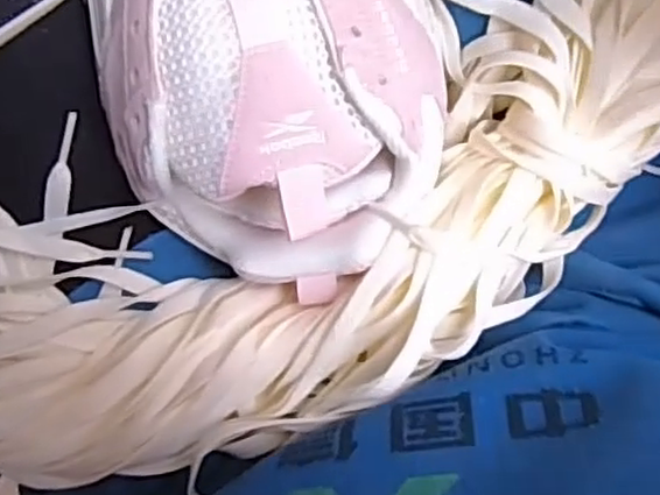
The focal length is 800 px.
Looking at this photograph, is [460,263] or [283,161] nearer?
[283,161]

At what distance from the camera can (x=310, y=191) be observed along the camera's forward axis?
0.258 metres

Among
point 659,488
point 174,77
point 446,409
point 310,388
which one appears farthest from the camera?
point 310,388

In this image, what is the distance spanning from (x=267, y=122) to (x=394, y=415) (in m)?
0.112

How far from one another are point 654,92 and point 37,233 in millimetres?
240

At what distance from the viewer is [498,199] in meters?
0.296

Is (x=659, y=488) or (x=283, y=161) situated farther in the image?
(x=283, y=161)

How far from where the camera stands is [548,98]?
295 millimetres

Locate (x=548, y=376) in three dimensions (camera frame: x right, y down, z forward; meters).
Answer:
(0.075, 0.044, 0.280)

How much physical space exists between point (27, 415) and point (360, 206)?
152mm

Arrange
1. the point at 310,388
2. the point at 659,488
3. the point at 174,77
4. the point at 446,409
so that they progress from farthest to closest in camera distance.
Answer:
the point at 310,388 → the point at 446,409 → the point at 174,77 → the point at 659,488

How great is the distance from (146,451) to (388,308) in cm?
11.1

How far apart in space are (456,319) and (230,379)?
88 mm

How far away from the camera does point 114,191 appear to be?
29.6 cm

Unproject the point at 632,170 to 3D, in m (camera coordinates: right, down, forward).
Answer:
(0.116, -0.030, 0.308)

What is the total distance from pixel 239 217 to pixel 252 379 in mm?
62

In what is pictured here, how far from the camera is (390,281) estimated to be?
0.292 metres

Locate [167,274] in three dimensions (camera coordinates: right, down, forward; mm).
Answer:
(-65, 10, 318)

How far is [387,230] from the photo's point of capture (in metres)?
0.300

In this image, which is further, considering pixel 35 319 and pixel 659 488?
pixel 35 319

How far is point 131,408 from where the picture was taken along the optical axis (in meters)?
0.304

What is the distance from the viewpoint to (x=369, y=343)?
0.992ft

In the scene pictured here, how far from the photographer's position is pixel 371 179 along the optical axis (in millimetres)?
301
